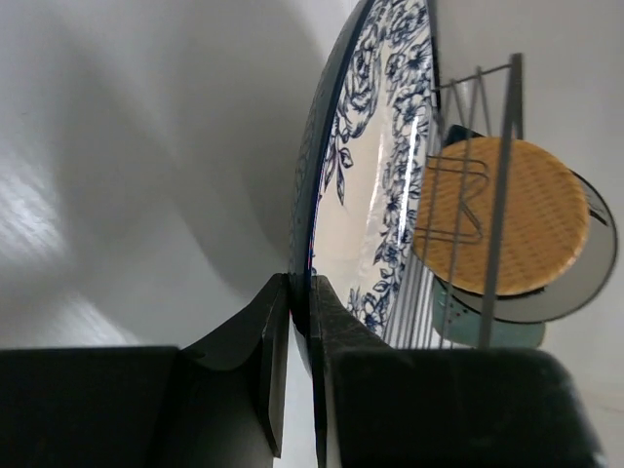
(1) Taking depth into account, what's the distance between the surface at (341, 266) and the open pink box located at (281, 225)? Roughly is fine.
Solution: can't see any open pink box
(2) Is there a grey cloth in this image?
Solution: nope
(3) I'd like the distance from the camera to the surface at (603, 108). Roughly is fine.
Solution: 497 millimeters
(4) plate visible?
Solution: yep
